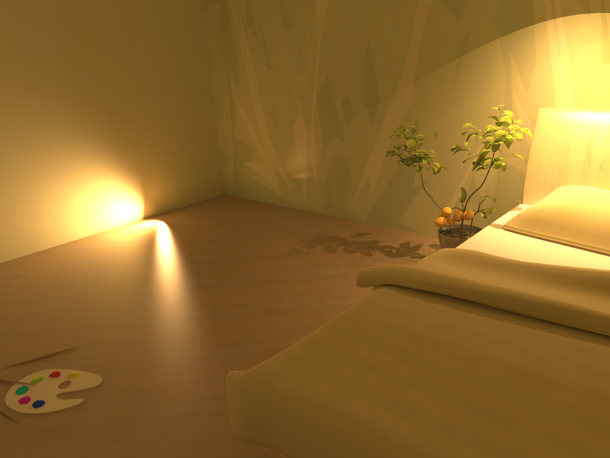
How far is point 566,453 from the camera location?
1137 millimetres

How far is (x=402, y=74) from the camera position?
3454mm

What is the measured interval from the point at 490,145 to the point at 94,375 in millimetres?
2218

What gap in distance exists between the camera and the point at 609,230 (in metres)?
2.23

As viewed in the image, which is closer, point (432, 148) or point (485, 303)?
point (485, 303)

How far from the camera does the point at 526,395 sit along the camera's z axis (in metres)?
1.32

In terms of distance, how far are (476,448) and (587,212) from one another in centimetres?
157

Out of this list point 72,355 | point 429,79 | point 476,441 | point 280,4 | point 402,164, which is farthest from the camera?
point 280,4

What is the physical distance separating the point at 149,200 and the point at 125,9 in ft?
4.83

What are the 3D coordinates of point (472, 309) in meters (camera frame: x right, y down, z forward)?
(0.56, 0.27, 1.76)

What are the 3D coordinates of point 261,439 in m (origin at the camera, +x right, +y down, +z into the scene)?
(-0.12, 0.57, 1.42)

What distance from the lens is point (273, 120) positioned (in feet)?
14.2

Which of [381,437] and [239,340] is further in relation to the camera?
[239,340]

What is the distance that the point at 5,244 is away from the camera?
3.60 meters

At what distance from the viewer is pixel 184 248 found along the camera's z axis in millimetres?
3678

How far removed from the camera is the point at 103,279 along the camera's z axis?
3238mm

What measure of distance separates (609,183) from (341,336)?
72.7 inches

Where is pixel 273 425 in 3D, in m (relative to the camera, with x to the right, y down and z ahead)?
(-0.08, 0.52, 1.39)

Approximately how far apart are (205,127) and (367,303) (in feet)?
10.8

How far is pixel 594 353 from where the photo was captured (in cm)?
148

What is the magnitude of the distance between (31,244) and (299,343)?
2.86 m

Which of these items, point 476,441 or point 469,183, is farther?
point 469,183

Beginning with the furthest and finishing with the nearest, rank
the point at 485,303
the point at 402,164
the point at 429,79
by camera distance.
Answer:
the point at 402,164 > the point at 429,79 > the point at 485,303
